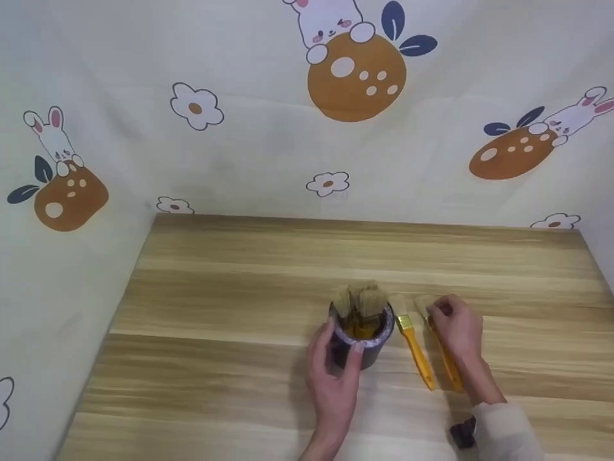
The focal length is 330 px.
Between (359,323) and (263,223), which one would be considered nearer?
(359,323)

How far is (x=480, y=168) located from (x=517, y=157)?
60 mm

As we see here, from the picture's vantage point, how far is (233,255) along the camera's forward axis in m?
0.746

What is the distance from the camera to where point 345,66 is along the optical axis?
0.439m

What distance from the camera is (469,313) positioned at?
0.585 meters

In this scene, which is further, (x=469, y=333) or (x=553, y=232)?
(x=553, y=232)

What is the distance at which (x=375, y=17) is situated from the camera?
15.35 inches

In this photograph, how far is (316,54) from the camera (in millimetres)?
432

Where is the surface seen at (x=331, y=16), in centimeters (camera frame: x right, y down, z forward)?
(2.9, -25.4, 39.7)

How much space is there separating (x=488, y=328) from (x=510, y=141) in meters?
0.342

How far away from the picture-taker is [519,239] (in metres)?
0.775

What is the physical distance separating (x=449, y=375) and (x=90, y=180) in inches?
27.66

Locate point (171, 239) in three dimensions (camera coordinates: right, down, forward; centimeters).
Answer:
(-32.0, 2.1, 77.3)

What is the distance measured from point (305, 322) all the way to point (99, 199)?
44.5 centimetres

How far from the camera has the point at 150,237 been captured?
777mm

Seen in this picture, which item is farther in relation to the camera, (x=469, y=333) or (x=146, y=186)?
(x=146, y=186)

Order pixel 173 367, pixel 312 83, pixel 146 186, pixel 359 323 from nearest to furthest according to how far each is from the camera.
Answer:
1. pixel 312 83
2. pixel 359 323
3. pixel 173 367
4. pixel 146 186

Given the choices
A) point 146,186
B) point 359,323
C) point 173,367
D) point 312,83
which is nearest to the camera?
point 312,83

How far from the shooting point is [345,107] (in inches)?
19.30

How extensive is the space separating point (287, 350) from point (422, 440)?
260 mm

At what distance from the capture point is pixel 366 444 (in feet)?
1.742

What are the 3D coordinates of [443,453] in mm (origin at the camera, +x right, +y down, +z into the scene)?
(214, 348, 536)

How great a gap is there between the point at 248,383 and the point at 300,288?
0.209 metres
